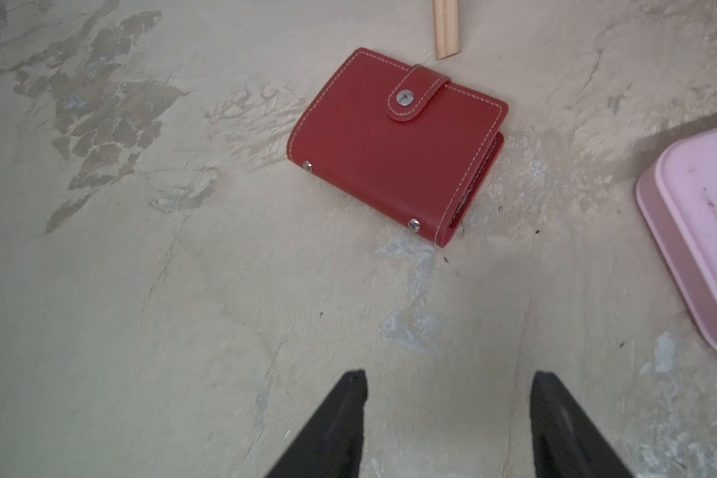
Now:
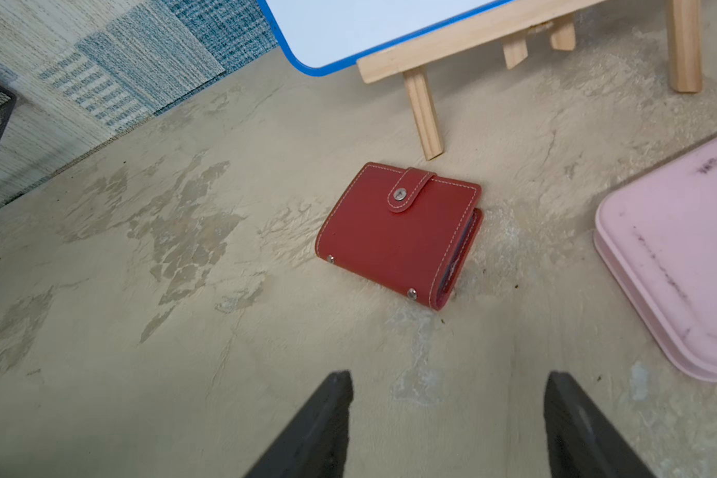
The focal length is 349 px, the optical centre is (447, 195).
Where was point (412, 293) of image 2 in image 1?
[414, 223]
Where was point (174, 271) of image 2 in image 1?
[87, 149]
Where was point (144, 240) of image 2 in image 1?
[40, 100]
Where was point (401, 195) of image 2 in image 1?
[406, 99]
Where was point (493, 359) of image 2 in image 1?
[504, 309]
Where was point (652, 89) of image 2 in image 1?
out of view
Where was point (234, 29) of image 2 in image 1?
out of view
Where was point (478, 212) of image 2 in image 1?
[500, 137]
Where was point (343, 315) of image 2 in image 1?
[321, 236]
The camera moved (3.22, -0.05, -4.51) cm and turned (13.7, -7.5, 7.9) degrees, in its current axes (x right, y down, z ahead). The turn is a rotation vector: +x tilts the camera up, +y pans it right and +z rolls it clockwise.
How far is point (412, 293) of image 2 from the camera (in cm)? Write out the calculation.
Same point in image 1: (414, 223)
Lens distortion: small, but non-square pixels can throw off triangulation
Depth by eye ≈ 21.1 cm
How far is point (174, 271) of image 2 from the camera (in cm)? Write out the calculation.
Same point in image 1: (87, 149)
Lens distortion: small
Without the rotation = (87, 149) rotated by (-13.7, 7.5, -7.9) degrees = (170, 275)
Parallax in x = 170 − 174 = -4 px, too small to triangulate
Depth by eye ≈ 31.9 cm
